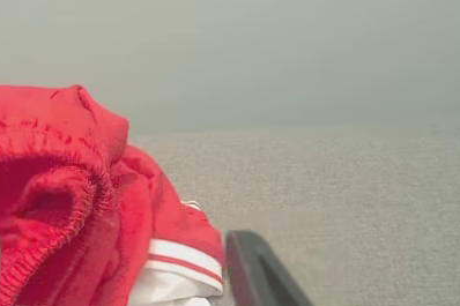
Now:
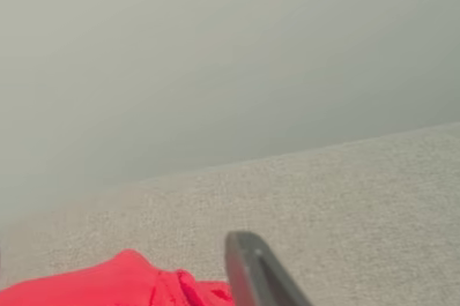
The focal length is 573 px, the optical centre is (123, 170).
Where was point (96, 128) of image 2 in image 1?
hidden
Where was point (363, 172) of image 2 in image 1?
[265, 137]
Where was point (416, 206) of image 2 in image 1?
[290, 152]
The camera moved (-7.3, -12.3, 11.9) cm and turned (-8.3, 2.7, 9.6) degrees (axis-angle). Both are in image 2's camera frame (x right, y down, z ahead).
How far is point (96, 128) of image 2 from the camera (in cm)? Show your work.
In image 1: hidden, so can't triangulate
Depth by eye ≈ 73.5 cm
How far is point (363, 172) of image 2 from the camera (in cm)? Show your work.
In image 1: (265, 137)
Lens distortion: small
Corrected for the turn = (265, 137) rotated by (8.3, -2.7, -9.6) degrees = (225, 32)
Parallax in y = 32 - 172 = -140 px
Pixels from centre = 32 - 170 = -138 px
Depth = (focal length × move down - pixels from centre × move ahead) / parallax = (573 × (-12.3) - (-138) × 11.9) / (-140) = (-7047.9 - (-1642.2)) / (-140) = -5405.7 / (-140) = 38.6 cm
